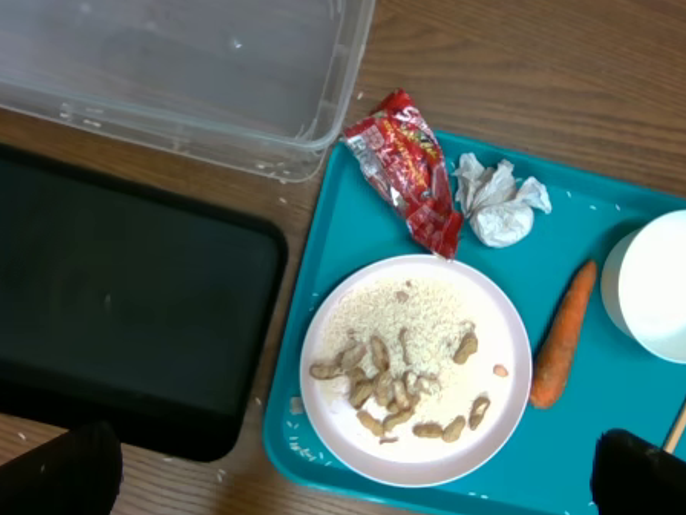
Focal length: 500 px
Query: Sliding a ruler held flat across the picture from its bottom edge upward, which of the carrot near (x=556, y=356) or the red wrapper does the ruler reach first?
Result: The carrot
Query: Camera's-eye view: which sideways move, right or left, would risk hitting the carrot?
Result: Right
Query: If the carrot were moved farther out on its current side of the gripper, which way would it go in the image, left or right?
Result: Right
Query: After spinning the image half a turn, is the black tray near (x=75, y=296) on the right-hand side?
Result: Yes
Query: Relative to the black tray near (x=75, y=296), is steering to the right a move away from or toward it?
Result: Away from
